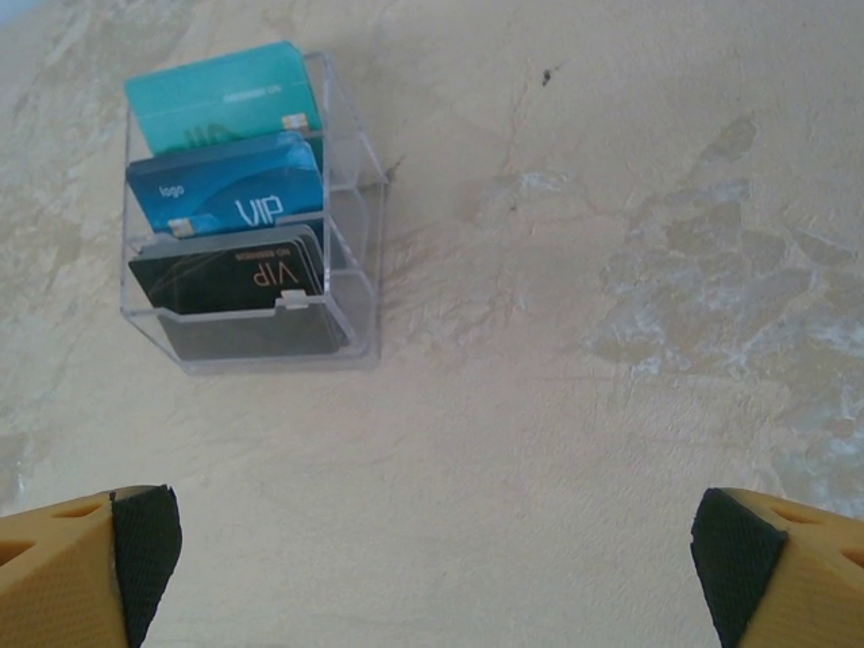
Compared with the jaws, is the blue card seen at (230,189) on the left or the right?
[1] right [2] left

2

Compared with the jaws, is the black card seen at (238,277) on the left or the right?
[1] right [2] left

2

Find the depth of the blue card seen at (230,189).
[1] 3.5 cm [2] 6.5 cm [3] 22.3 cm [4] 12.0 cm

3

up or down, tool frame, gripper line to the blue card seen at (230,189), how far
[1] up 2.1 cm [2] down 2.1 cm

1

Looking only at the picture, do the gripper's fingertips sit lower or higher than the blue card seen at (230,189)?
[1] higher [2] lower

2

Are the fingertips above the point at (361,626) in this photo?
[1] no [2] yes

2

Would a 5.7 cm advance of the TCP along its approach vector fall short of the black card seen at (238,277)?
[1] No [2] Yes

2

